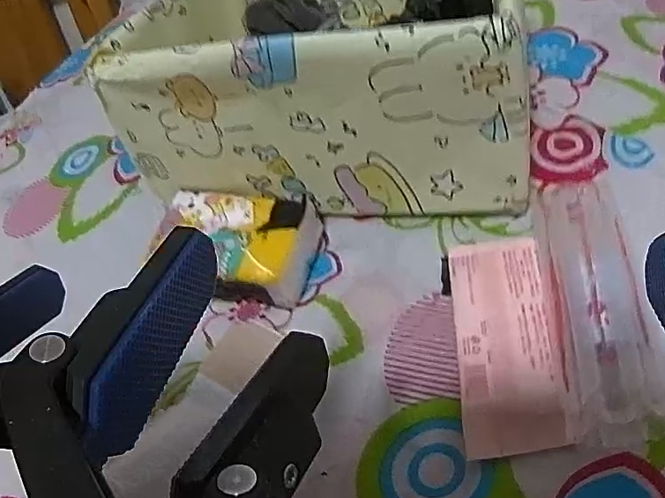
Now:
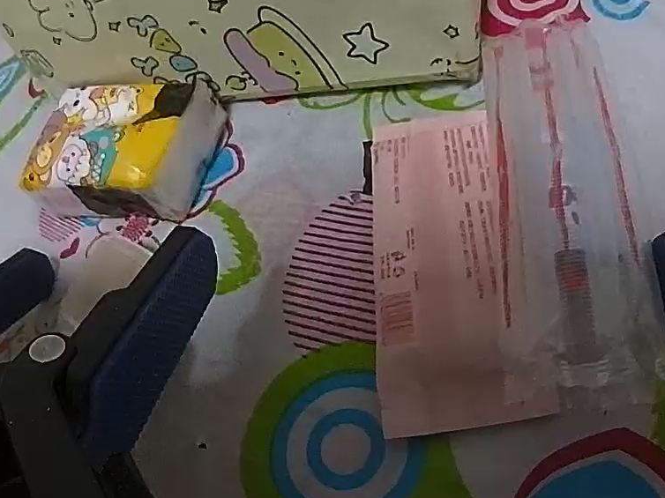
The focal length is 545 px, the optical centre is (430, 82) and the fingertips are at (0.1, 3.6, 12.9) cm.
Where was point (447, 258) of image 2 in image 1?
[509, 341]
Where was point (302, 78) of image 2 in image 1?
[391, 205]
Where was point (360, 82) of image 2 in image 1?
[436, 211]
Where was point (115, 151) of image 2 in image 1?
[242, 252]
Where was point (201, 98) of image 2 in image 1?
[310, 214]
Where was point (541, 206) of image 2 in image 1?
[584, 313]
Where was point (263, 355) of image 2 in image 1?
[370, 408]
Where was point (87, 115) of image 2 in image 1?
[204, 217]
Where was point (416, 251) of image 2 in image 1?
[488, 336]
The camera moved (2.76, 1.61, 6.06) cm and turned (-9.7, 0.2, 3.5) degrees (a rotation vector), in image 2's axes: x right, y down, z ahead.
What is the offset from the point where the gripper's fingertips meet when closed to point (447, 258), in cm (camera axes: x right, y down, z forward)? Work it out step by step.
In image 1: (509, 341)
Lens distortion: too large to triangulate
Depth: about 13.1 cm
Right of the camera: about 0.4 cm
Down from the camera: about 4.4 cm
Offset = (right, down, depth) - fingertips = (0.4, 4.4, 13.1) - (0.1, 3.6, 12.9) = (0.3, 0.8, 0.2) cm
Between the fingers? yes
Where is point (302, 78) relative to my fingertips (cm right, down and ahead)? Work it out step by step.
In image 1: (391, 205)
Lens distortion: small
With the camera's turn undone = (391, 205) rotated by (9.7, -0.2, -3.5) degrees = (395, 113)
Shift in x = 395 - 302 = 93 px
Pixels from centre = 395 - 430 = -35 px
Depth = (focal length * move right - pixels from centre * move ahead) / shift = (545 * 2.76 - (-35) * 6.06) / 93 = (1504.2 - (-212.1)) / 93 = 1716.3 / 93 = 18.5 cm
Right of the camera = (x - centre x) * depth / focal length = (302 - 430) * 18.5 / 545 = -4.3 cm
Down from the camera = (y - centre y) * depth / focal length = (78 - 82) * 18.5 / 545 = -0.1 cm
Offset = (right, down, depth) - fingertips = (-4.3, -0.1, 18.5) - (0.1, 3.6, 12.9) = (-4.4, -3.7, 5.6) cm
Between the fingers? no
